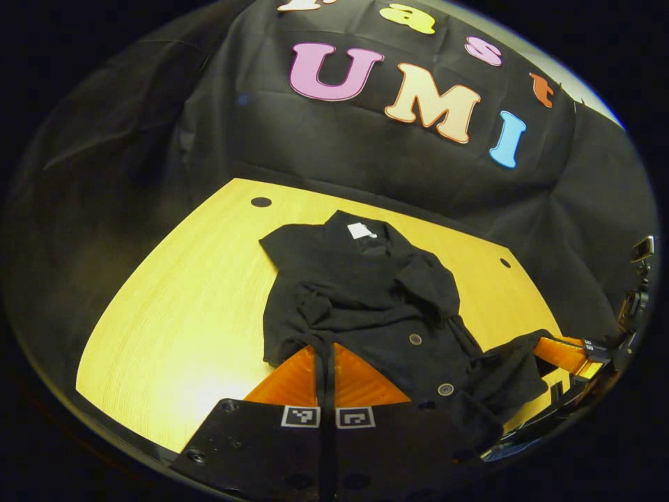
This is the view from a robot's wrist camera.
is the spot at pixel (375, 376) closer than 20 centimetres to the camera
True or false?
True.
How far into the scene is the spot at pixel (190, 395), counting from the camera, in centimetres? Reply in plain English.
From the viewpoint of this photo, the spot at pixel (190, 395) is 15.2 centimetres away.
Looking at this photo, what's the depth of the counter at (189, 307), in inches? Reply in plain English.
The range from the camera to the counter at (189, 307) is 9.7 inches.
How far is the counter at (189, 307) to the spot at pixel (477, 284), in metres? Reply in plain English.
The distance of the counter at (189, 307) from the spot at pixel (477, 284) is about 0.583 metres.
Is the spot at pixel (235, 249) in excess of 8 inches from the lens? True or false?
True.
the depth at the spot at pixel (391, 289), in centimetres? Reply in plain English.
Along the camera's viewing axis, the spot at pixel (391, 289) is 33.3 centimetres out.
